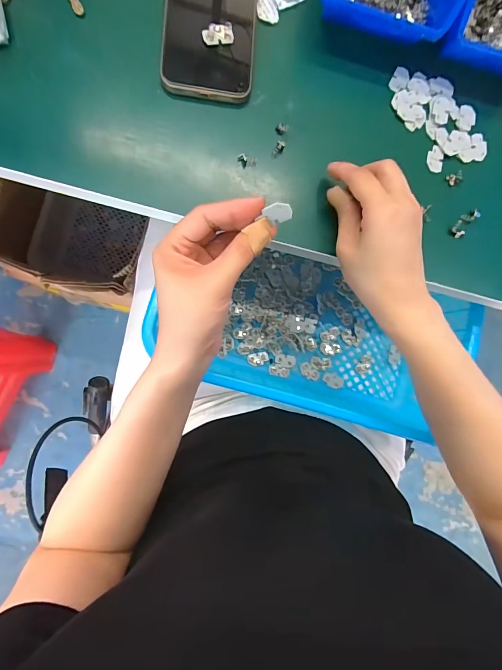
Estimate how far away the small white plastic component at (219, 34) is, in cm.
30.2
